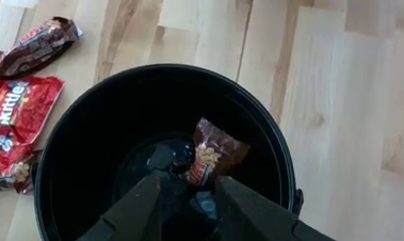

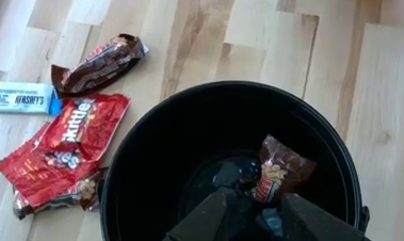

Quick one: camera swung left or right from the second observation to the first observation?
right
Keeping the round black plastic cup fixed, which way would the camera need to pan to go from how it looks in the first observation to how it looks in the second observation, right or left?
left
